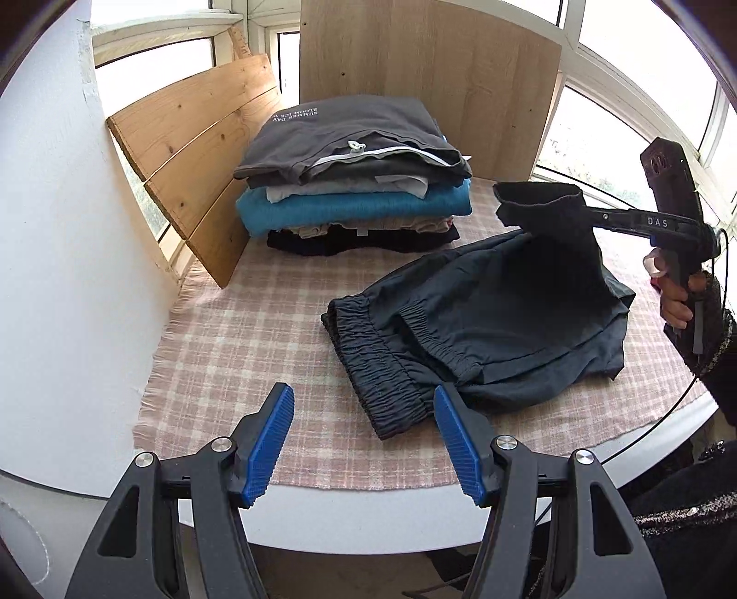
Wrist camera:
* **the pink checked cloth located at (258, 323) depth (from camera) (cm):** 32.5
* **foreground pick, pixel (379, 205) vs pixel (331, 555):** pixel (331, 555)
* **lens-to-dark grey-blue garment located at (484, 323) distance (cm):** 32.0
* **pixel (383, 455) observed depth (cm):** 25.1
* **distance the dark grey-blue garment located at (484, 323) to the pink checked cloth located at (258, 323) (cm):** 27.0
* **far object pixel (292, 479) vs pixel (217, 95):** pixel (217, 95)
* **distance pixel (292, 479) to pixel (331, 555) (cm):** 8.8
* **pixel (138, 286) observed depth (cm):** 25.9
